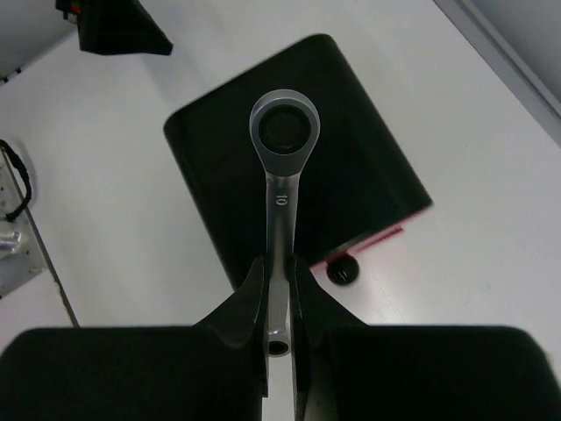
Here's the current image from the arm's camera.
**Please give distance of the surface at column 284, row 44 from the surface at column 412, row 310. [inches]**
roughly 16.7 in

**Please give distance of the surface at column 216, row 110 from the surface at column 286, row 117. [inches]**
roughly 9.2 in

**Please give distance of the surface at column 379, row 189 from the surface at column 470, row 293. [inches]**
roughly 9.5 in

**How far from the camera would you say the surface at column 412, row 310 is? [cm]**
The depth is 43.9 cm.

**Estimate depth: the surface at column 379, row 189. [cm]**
Looks like 29.1 cm.

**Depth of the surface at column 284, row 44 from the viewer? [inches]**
That's 20.6 in.

